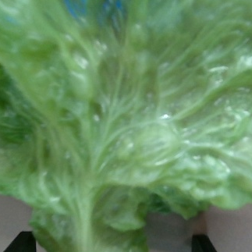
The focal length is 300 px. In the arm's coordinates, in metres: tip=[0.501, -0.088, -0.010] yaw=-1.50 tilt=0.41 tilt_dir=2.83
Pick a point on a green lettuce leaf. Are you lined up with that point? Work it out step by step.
Green lettuce leaf: at (134, 115)
Spot straight below the gripper: (116, 243)
Error right in the image ~ 0.015 m
Error up in the image ~ 0.089 m
Image right, in the arm's axes = (cos(yaw), sin(yaw)) = (cos(-1.50), sin(-1.50)) = (0.071, -0.997)
Image up, in the arm's axes = (-sin(yaw), cos(yaw)) = (0.997, 0.071)
Move = error right * image right + error up * image up = 0.015 * (0.071, -0.997) + 0.089 * (0.997, 0.071) = (0.090, -0.009) m
New position = tip + move = (0.501, -0.088) + (0.090, -0.009) = (0.591, -0.097) m
Length of the move = sqrt(0.090**2 + (-0.009)**2) = 0.090 m
Lined up (within 0.02 m)? 0.090 >= 0.02, so no
